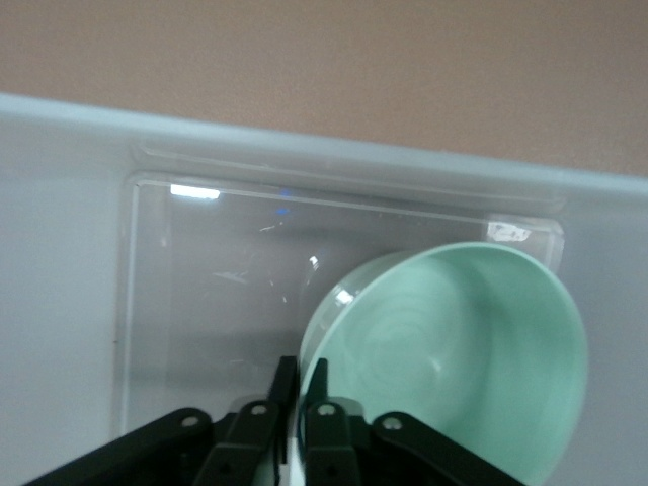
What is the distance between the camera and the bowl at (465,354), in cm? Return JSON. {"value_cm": 20.0}
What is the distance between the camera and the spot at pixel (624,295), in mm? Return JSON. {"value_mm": 209}
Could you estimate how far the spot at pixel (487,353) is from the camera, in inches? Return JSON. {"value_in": 7.8}
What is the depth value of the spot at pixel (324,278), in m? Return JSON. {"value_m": 0.197}
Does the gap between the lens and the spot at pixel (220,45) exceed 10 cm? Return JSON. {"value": true}
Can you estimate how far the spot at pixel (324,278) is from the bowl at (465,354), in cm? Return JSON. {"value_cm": 8.2}
